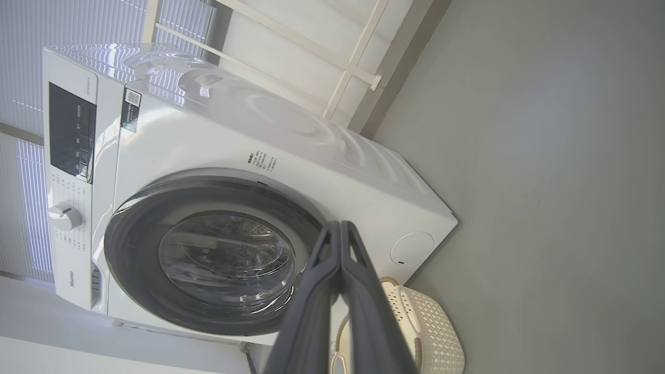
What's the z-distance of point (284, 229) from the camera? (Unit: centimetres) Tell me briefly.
In camera coordinates, point (284, 229) has a depth of 47.8 cm.
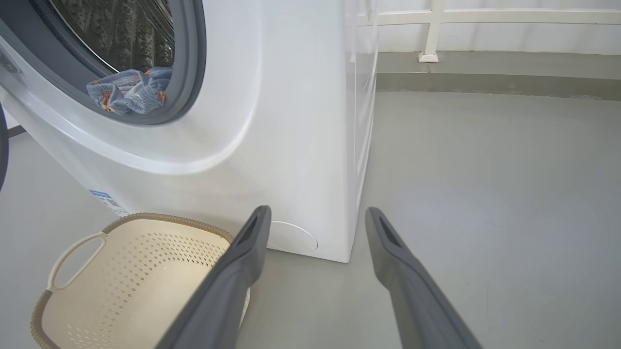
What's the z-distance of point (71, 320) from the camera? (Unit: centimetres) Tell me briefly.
In camera coordinates, point (71, 320) has a depth of 34.7 cm.
